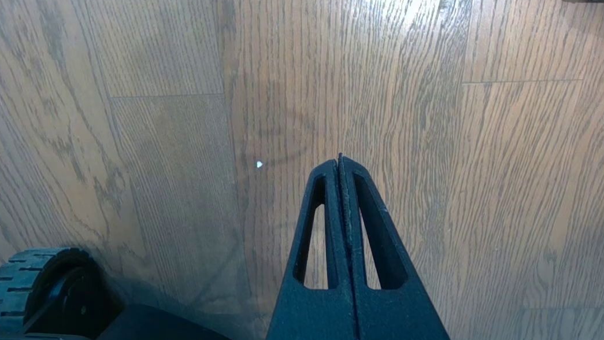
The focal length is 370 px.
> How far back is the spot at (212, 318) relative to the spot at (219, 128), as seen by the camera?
Close to 106 mm.
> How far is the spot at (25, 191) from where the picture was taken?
That's 456 mm.
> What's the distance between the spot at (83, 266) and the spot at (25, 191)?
Estimated: 116 mm.
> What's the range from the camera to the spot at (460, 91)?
Looks like 401 mm.
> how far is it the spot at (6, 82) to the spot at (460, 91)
About 492 mm.
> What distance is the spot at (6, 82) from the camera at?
405 mm or so.
